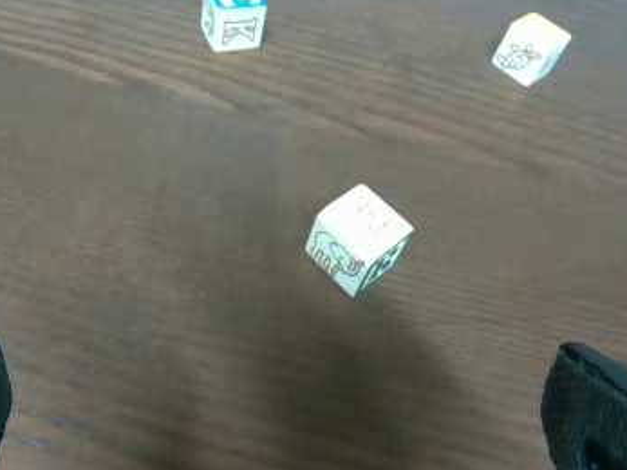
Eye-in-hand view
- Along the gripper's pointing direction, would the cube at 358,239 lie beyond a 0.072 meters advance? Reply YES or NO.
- YES.
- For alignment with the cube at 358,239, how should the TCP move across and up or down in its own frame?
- Right 0.035 meters / down 0.057 meters.
